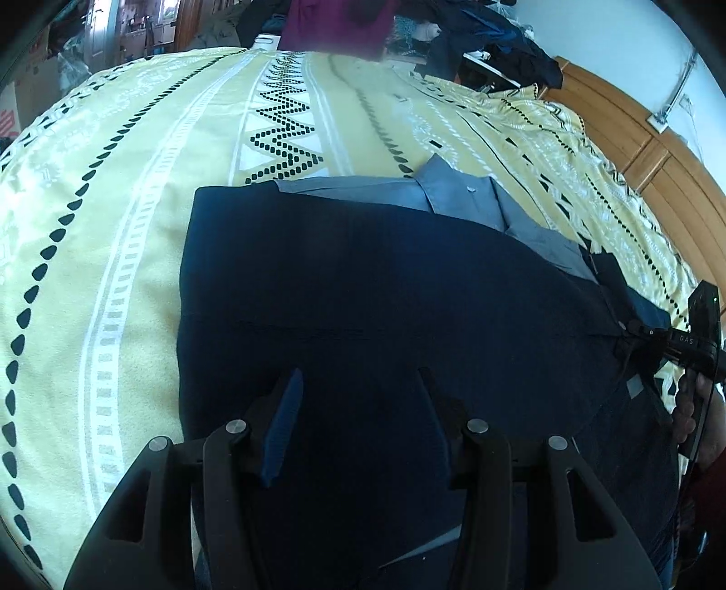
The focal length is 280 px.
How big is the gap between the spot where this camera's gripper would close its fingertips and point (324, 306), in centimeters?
4.0

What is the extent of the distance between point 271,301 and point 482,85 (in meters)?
1.477

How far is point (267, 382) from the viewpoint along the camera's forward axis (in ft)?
0.368

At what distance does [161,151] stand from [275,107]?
0.165 meters

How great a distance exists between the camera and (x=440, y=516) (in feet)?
0.319

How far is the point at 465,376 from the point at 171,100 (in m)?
0.480

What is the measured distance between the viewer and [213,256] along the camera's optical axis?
0.445 feet

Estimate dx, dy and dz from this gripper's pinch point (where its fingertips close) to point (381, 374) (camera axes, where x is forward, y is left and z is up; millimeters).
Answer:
(0, -9, 0)

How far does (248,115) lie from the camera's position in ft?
0.819

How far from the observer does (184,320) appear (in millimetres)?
113

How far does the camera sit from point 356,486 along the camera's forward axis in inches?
3.90

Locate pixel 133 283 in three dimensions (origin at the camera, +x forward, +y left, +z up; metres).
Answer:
(0.117, 0.128, 0.011)

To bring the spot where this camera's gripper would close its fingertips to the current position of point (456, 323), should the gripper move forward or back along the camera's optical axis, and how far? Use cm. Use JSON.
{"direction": "forward", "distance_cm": 3.0}

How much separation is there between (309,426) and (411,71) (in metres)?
1.287

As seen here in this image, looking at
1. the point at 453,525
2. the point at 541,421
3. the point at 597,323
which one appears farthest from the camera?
the point at 597,323

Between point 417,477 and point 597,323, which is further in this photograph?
point 597,323

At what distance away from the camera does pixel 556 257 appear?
28.6 centimetres

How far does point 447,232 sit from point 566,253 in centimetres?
24.5

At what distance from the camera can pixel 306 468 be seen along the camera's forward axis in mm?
98

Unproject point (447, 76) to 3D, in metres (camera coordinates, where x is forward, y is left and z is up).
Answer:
(0.932, -0.394, 1.050)

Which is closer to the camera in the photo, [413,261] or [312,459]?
[312,459]

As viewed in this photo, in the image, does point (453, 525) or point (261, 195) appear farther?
point (261, 195)

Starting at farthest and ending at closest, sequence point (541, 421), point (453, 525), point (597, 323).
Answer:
point (597, 323)
point (541, 421)
point (453, 525)

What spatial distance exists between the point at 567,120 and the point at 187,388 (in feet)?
4.364

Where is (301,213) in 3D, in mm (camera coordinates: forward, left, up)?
(170, 39, 58)

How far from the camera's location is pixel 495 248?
210 mm

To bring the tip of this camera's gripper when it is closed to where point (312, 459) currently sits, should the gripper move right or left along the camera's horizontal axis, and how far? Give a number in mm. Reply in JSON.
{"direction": "left", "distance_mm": 20}
